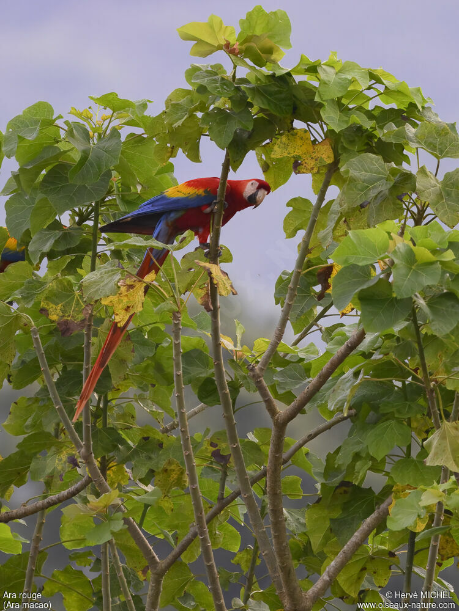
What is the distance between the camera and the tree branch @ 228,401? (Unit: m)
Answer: Estimated at 2.3 m.
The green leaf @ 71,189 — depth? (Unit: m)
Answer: Depth: 2.5 m.
